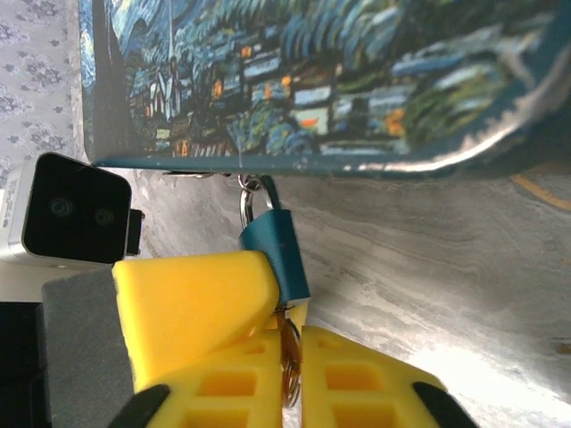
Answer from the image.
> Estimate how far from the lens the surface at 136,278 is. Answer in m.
0.079m
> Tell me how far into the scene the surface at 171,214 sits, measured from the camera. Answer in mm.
271mm
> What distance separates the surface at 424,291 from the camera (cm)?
11.4cm
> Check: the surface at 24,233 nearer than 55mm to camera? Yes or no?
no
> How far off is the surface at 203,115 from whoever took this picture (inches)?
2.6in
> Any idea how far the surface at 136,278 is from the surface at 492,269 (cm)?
9.5cm
